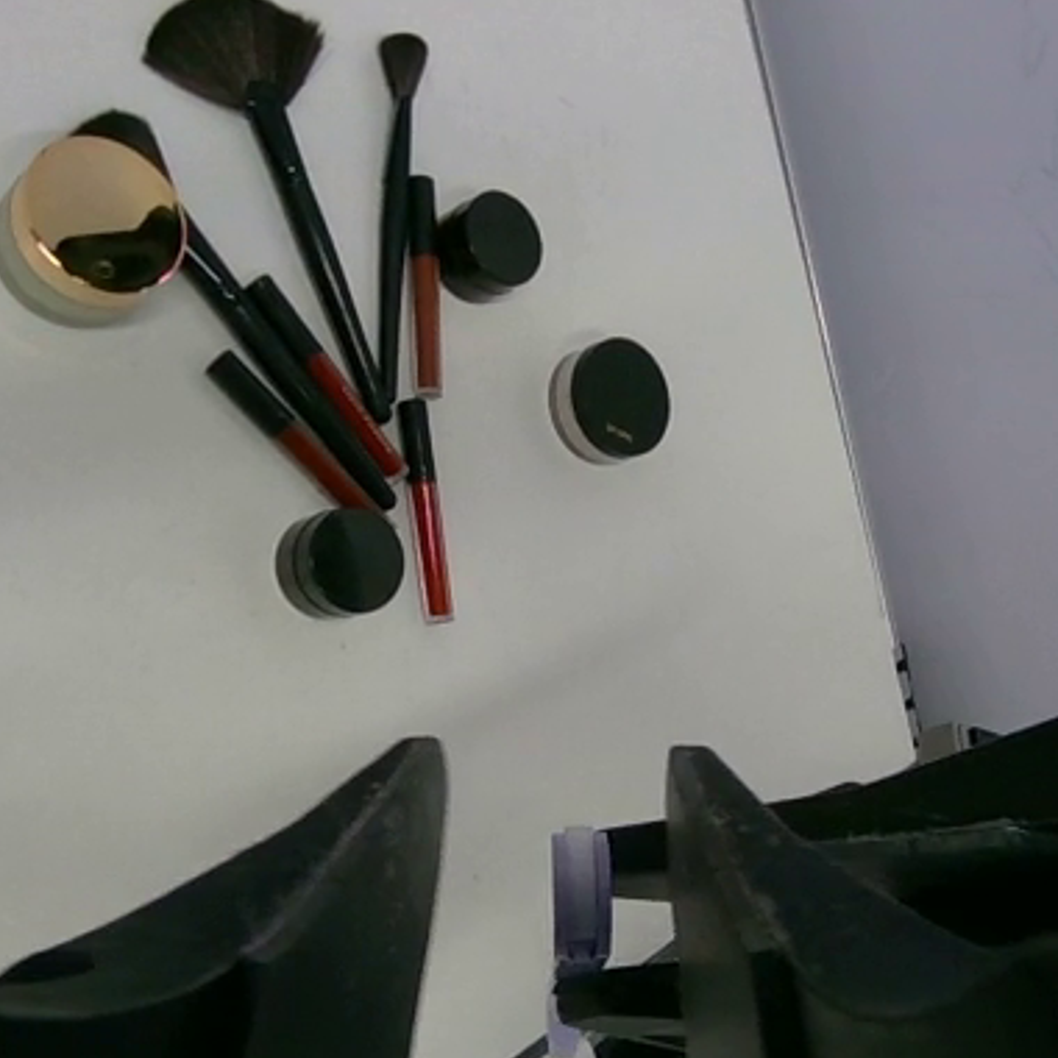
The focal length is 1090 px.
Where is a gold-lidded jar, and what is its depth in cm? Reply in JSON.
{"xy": [90, 224], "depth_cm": 37.1}
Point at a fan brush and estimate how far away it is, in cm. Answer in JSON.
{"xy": [243, 68], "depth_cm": 45.1}
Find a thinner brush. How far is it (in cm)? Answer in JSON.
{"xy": [396, 179], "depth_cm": 49.7}
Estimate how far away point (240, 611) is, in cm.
44.9
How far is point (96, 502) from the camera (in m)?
0.41
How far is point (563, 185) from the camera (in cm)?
57.5
